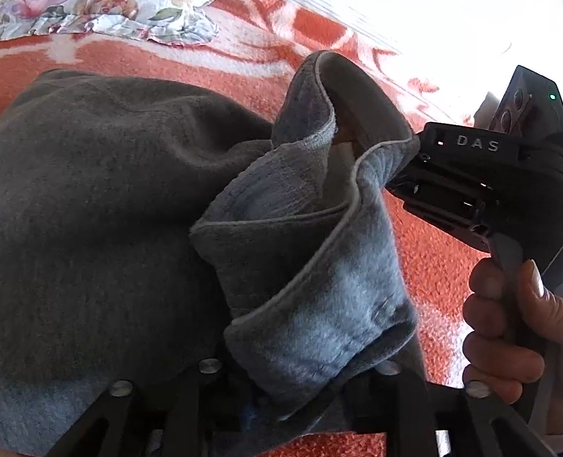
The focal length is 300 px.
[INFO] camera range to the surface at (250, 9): 18.2in
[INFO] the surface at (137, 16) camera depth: 12.0in
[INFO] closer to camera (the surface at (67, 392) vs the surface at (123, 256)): the surface at (67, 392)
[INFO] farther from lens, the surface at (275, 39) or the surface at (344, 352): the surface at (275, 39)
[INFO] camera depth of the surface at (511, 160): 3.9in
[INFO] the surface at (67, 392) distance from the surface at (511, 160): 8.4in
